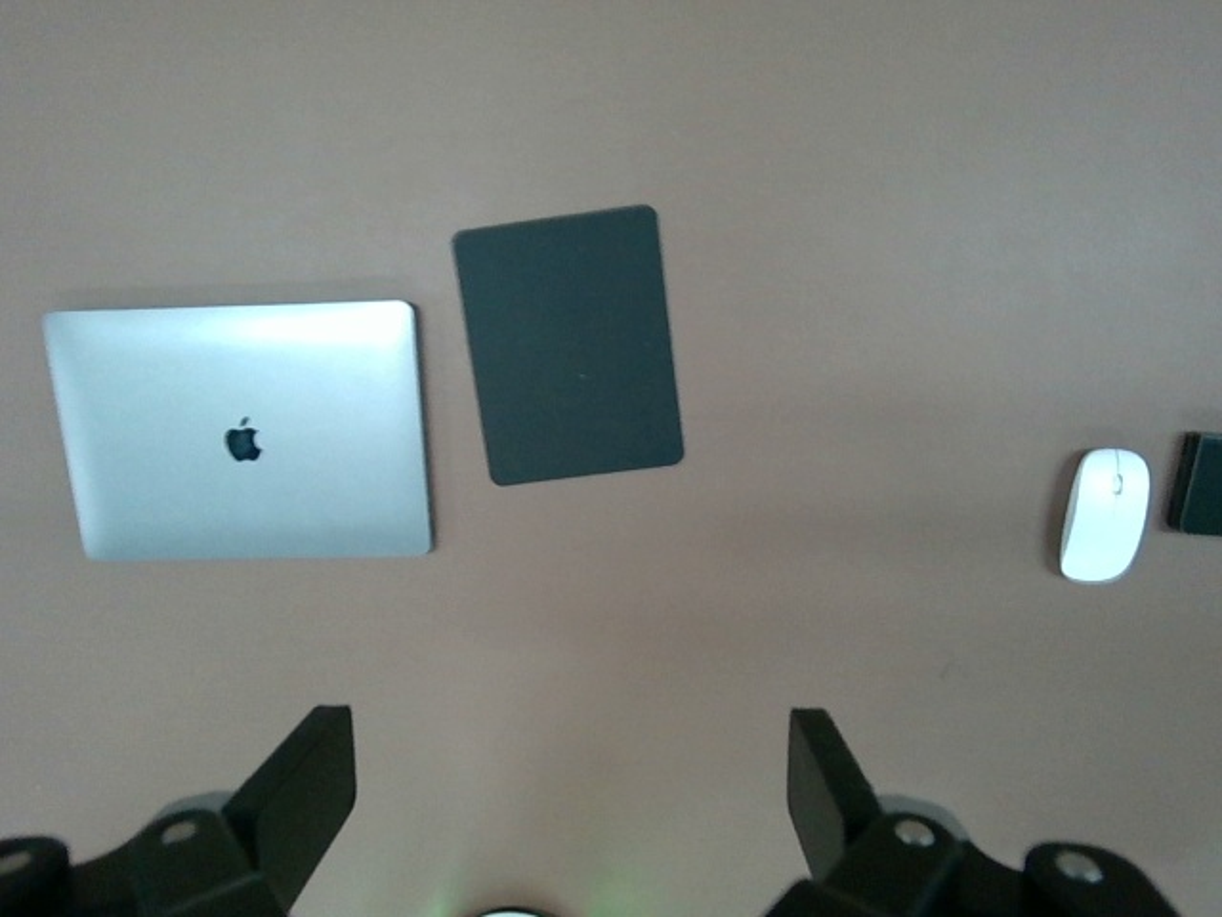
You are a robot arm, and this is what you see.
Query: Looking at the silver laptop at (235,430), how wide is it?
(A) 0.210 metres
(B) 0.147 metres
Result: A
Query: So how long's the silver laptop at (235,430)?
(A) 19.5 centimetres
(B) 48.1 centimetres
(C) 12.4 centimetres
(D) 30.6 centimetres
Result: D
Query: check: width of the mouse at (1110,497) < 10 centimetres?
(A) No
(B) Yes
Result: B
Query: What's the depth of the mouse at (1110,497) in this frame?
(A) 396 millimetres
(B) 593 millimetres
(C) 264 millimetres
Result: B
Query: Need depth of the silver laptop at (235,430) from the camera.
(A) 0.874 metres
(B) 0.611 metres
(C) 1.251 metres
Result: B
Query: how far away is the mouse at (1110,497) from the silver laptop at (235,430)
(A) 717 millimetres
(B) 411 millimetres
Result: A
